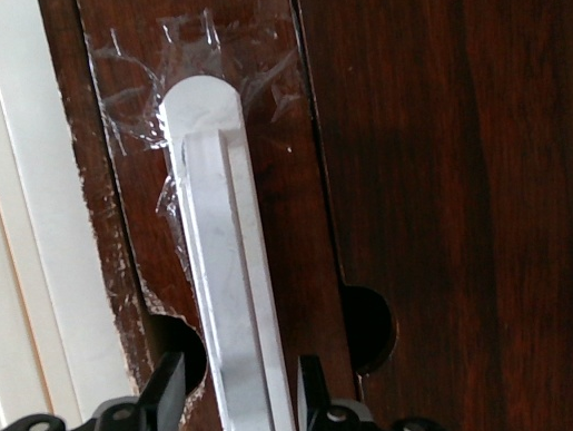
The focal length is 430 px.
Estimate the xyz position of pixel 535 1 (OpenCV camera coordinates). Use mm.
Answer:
(97, -84, 173)

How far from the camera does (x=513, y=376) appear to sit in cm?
19.4

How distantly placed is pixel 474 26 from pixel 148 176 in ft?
0.460

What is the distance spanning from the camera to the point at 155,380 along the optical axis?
0.133 meters

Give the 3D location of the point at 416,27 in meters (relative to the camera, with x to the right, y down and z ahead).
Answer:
(0.050, -0.073, 0.169)

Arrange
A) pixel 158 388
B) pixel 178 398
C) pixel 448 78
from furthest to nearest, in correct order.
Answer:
1. pixel 448 78
2. pixel 178 398
3. pixel 158 388

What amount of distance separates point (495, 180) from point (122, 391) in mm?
186

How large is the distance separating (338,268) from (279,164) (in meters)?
0.050

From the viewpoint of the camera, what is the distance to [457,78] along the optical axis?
174 mm

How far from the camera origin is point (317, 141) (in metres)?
0.172

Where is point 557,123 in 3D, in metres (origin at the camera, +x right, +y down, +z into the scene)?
(0.111, -0.038, 0.181)

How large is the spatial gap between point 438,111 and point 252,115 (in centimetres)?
7.5

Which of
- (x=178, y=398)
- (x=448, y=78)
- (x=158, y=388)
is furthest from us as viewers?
(x=448, y=78)

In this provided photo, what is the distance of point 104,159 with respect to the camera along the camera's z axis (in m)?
0.162

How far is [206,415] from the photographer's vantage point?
18.2 cm

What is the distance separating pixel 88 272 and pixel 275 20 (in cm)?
12.9

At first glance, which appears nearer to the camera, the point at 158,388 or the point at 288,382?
the point at 158,388

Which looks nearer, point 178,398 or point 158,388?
point 158,388

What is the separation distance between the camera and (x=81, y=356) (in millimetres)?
187

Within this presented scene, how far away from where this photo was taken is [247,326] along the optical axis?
14.8cm

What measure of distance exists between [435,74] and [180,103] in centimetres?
10.0

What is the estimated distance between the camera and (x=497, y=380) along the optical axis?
194mm
